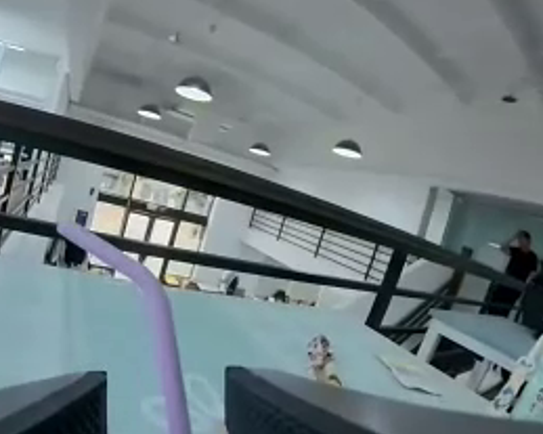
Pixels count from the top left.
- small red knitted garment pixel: Not in this picture.
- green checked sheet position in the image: No green checked sheet in view.
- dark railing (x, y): <135, 147>
